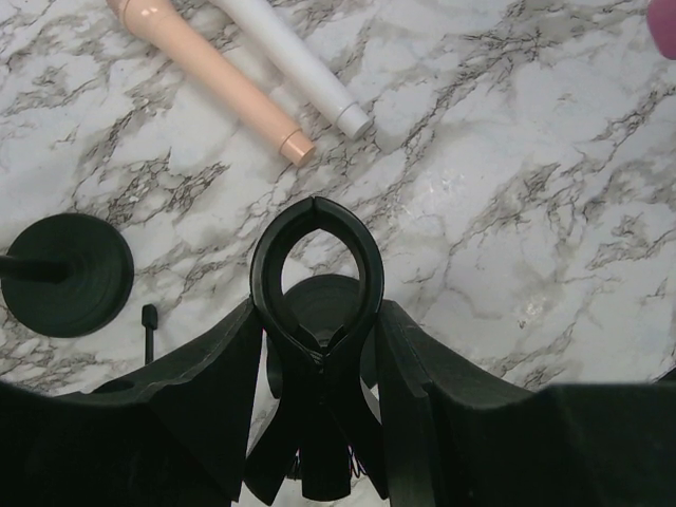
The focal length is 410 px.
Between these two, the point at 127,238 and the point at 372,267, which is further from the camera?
the point at 127,238

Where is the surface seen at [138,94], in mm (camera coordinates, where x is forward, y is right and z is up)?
(388, -191, 155)

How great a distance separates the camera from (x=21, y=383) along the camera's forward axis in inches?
14.00

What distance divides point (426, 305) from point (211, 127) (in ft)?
0.84

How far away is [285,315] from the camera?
0.13 metres

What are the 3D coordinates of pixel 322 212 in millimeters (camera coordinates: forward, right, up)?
(132, -6, 15)

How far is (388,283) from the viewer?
370 millimetres

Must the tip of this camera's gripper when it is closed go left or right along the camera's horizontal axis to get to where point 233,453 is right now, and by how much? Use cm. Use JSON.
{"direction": "left", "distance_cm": 1.9}

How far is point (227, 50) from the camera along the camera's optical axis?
39.4 centimetres

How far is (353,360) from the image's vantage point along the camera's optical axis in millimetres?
134

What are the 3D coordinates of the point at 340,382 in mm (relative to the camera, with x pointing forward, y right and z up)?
(134, 0, -40)

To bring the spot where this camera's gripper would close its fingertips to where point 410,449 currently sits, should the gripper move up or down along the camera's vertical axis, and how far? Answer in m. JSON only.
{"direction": "down", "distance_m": 0.017}

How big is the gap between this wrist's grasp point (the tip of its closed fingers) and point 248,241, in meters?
0.24

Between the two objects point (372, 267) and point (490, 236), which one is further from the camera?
point (490, 236)

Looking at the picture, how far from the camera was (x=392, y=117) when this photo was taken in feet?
1.27

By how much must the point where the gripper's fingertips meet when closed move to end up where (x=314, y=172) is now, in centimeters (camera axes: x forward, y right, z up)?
(23.2, -1.8, 9.8)

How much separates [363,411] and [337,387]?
12 millimetres

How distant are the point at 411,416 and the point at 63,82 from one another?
18.18 inches

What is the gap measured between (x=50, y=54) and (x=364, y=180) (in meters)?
0.33

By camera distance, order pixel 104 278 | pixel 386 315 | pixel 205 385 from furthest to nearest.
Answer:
pixel 104 278 > pixel 386 315 > pixel 205 385

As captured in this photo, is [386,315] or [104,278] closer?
[386,315]

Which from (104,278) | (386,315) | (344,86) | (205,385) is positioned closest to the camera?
(205,385)

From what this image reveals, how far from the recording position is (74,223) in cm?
35.8

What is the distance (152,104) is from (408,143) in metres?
0.24

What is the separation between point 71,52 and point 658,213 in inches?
22.67

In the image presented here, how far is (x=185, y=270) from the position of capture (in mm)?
369

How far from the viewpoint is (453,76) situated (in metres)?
0.39
